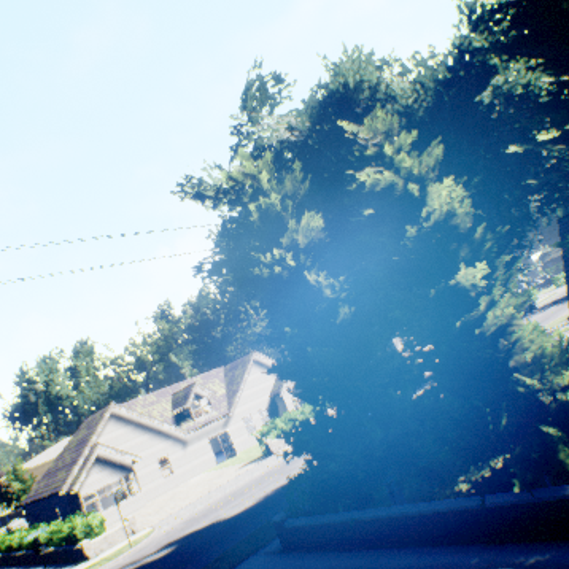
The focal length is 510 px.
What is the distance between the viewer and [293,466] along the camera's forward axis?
88.7ft

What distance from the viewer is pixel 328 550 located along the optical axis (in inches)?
513

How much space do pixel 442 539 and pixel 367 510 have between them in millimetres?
1923

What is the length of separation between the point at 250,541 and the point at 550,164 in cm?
1587

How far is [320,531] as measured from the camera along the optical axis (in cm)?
1335

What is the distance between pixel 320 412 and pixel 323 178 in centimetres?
739

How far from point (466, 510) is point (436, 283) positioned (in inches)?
182

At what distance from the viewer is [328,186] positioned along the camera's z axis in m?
17.1

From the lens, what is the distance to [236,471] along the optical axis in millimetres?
34344

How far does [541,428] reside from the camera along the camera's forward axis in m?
9.91

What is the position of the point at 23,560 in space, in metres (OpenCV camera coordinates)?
(-17.22, 18.12, 33.43)

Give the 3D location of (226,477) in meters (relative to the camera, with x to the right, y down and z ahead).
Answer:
(-3.80, 12.54, 33.36)

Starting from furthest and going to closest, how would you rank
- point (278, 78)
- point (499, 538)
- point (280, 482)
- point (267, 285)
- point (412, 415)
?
point (280, 482) > point (278, 78) > point (267, 285) > point (412, 415) > point (499, 538)

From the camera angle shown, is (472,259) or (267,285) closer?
(472,259)

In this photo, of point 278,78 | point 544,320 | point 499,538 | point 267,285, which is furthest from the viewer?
point 544,320

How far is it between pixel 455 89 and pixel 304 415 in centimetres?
2838

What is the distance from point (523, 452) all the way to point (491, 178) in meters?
8.46

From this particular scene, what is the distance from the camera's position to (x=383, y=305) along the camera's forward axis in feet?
55.3

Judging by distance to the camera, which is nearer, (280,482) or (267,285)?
(267,285)

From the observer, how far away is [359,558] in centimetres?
1174

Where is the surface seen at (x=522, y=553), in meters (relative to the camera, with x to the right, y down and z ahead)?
(4.10, 4.65, 9.08)

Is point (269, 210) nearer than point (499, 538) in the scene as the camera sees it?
No

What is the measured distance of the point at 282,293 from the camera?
1416 cm
